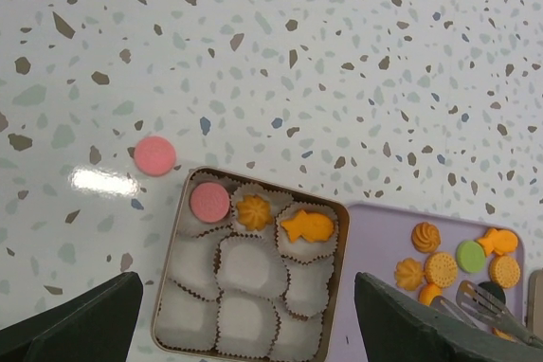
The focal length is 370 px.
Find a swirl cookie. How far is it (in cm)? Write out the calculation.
Location: (425, 237)
Opposite edges: (425, 222), (425, 252)
Apparent size = 252 − 222 = 30 px
Real size ≈ 4.0 cm
Distance from the camera = focal length × real size / apparent size = 370 × 4.0 / 30 = 49.3 cm
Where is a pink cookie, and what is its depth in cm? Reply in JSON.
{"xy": [208, 201], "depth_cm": 40.2}
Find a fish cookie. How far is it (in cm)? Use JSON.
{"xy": [306, 227], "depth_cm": 43.4}
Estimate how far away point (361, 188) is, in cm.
48.2
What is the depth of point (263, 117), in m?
0.453
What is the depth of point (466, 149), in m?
0.538
